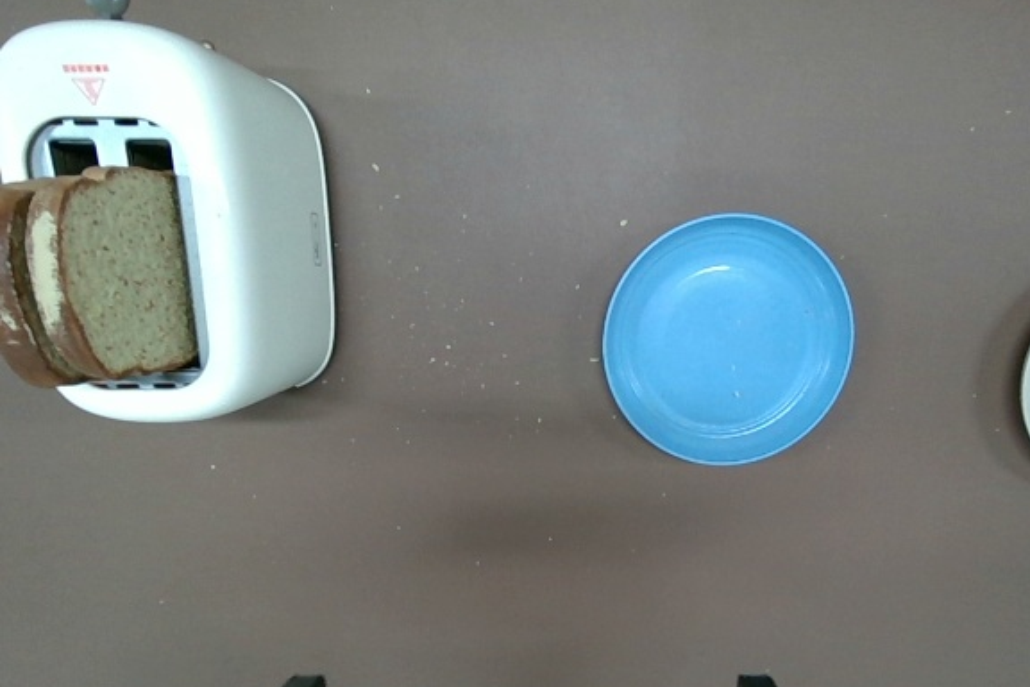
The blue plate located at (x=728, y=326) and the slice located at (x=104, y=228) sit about 0.42 m from each other.
